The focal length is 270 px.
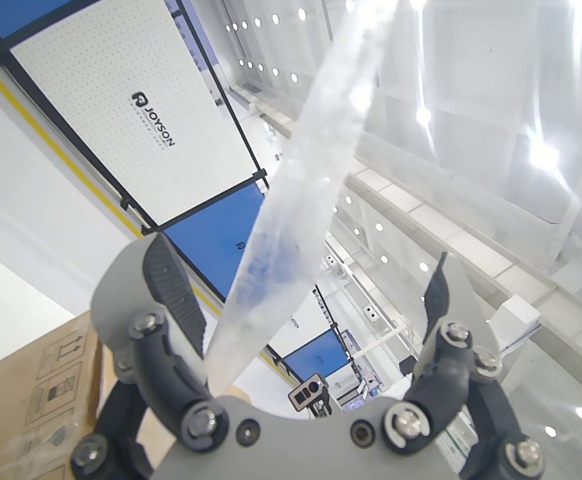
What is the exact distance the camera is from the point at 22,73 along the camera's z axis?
1566mm

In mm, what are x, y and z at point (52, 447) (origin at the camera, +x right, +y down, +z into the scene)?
(-159, 137, 172)

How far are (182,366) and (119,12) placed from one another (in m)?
2.27

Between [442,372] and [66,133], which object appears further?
[66,133]

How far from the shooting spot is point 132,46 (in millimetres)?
1687

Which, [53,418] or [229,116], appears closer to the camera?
[53,418]

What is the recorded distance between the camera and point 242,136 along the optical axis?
226.7 cm

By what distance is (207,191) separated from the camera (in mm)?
2392

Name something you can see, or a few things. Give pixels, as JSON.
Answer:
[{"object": "clear tape strip", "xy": [334, 112]}]

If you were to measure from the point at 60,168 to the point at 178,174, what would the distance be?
75.0 cm

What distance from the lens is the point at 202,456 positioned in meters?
0.06

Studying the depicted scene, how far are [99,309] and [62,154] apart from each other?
2.31 m

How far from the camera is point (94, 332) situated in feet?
0.77

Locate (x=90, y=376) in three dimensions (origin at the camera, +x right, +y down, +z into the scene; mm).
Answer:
(-151, 102, 204)

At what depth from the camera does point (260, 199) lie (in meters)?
2.62

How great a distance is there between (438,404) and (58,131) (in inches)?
99.38

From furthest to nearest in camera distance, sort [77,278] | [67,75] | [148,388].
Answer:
[67,75] → [77,278] → [148,388]

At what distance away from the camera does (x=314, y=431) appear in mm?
58
